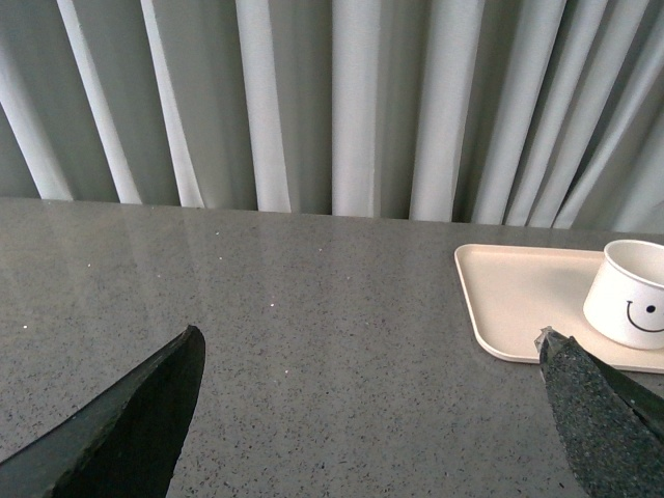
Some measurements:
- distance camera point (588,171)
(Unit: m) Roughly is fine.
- About 0.62 m from the camera.
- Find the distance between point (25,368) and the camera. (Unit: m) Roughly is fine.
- 0.41 m or so.
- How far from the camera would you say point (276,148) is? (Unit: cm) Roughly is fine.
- I'd estimate 64 cm.
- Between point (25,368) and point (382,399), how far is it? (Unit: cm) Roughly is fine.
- Close to 35 cm.
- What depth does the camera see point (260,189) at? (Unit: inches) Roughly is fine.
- 28 in, roughly.
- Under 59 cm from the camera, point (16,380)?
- Yes
